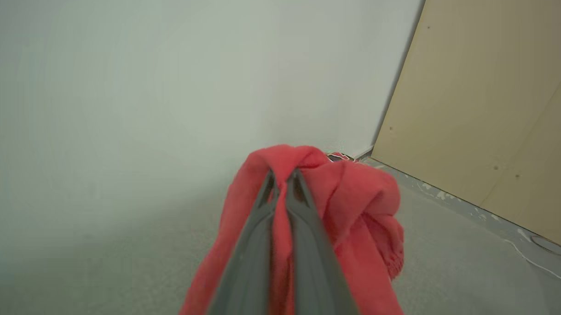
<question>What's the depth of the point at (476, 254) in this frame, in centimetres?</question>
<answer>Roughly 35.4 centimetres.</answer>
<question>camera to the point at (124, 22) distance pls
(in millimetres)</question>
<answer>About 307 millimetres from the camera.</answer>
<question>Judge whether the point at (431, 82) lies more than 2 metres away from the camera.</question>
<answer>nope</answer>
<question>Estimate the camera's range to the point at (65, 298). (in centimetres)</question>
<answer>Maybe 19.4 centimetres.</answer>
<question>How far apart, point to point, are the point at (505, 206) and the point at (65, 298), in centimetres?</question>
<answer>Approximately 134.3 centimetres.</answer>
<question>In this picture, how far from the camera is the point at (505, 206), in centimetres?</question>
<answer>Estimated at 87.2 centimetres.</answer>
